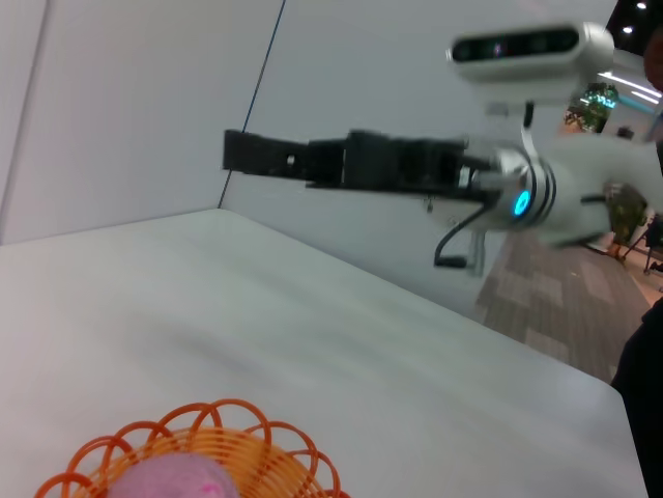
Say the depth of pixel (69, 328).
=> 17.9 in.
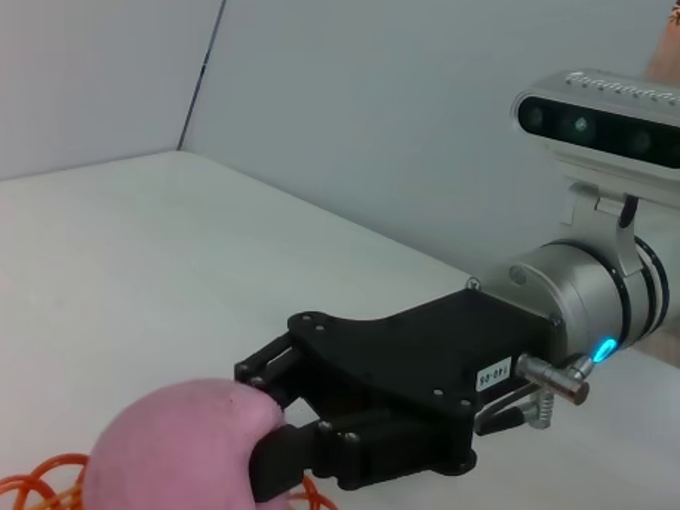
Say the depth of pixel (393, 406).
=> 11.0 in.
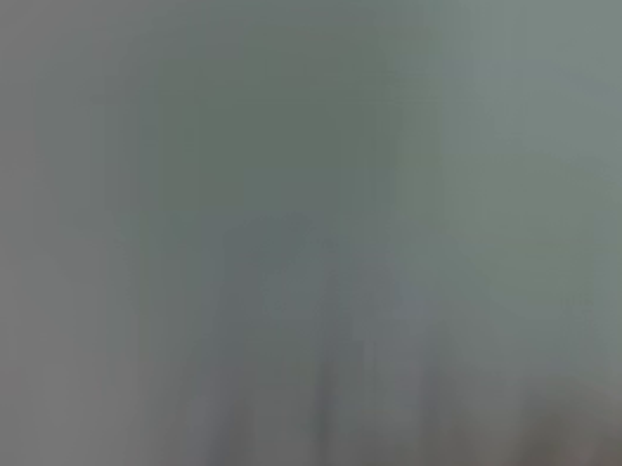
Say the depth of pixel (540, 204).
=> 11.5 in.
